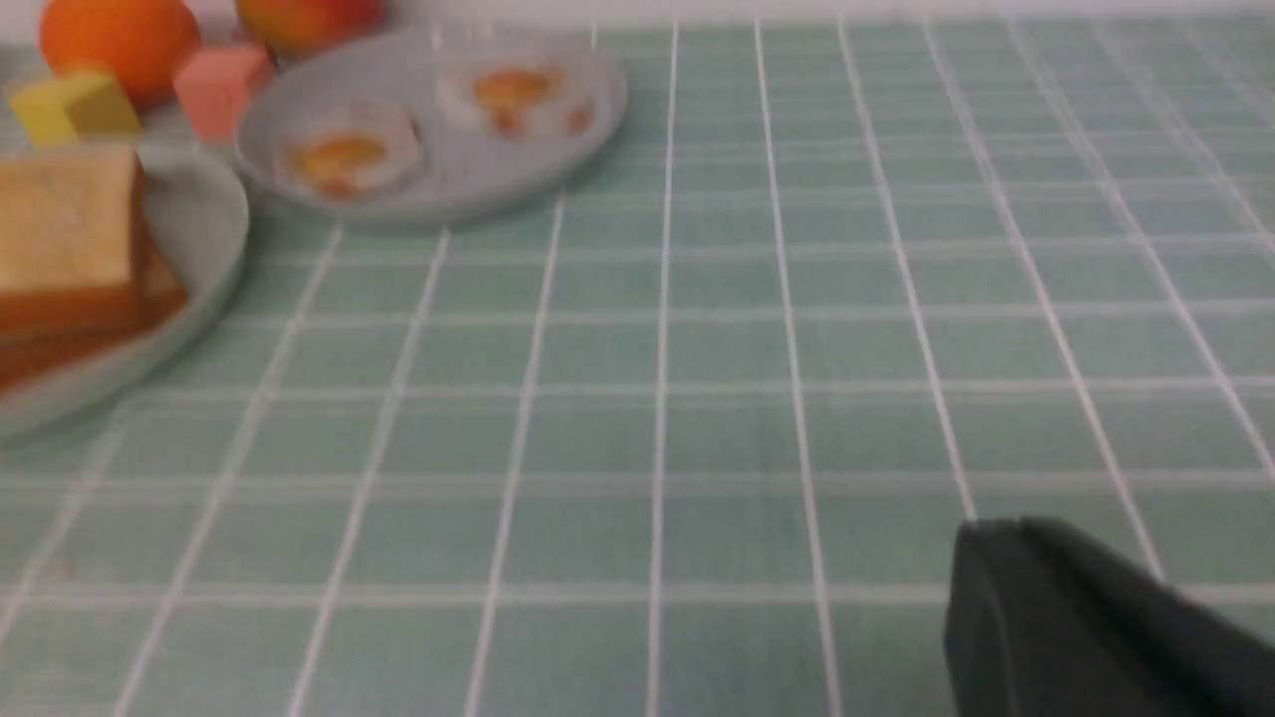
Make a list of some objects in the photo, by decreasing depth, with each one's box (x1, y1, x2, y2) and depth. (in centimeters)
fried egg: [436, 61, 594, 139]; 47.1 cm
pink block: [174, 46, 274, 141]; 44.4 cm
fried egg: [278, 104, 425, 201]; 44.0 cm
grey plate: [235, 23, 628, 224]; 43.2 cm
yellow block: [8, 72, 141, 147]; 43.1 cm
grey plate: [0, 146, 249, 442]; 40.8 cm
bread slice: [0, 145, 147, 343]; 34.7 cm
bread slice: [0, 242, 187, 395]; 34.3 cm

